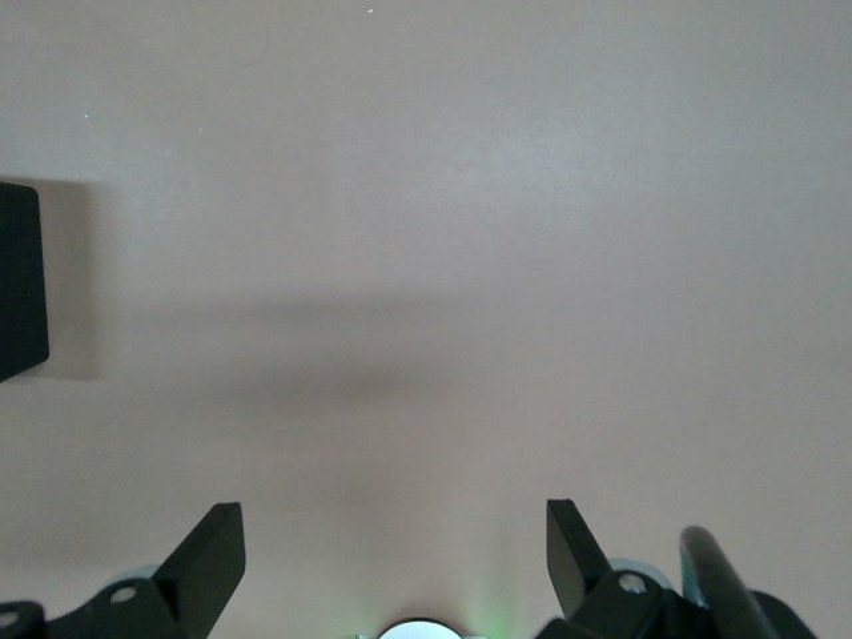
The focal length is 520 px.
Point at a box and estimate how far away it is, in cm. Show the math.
Position in the image: (20, 280)
Edges: (24, 185), (24, 370)
Apparent size = 370 - 185 = 185 px
True size ≈ 22.0 cm
Distance from the camera = focal length × true size / apparent size = 520 × 22.0 / 185 = 61.8 cm
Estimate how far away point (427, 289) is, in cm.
63.0
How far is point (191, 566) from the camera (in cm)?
11.6
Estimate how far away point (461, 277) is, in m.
0.625
